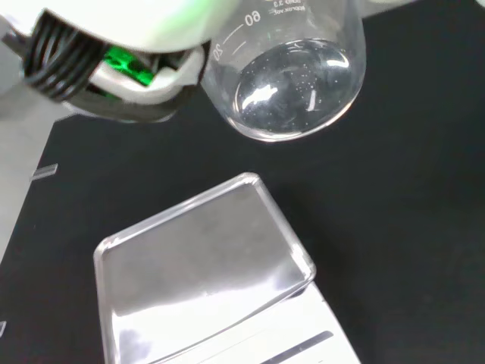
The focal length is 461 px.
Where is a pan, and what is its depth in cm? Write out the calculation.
Position in the image: (201, 261)
Edge pixels: (99, 317), (290, 226)
Size in the image = √((290 − 99)² + (317 − 226)²) = 212 px
Physical size ≈ 18.7 cm
Distance from the camera = focal length × physical size / size in the image = 461 × 18.7 / 212 = 40.7 cm
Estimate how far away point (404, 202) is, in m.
0.413
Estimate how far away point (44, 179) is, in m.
0.704
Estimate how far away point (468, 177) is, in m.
0.411
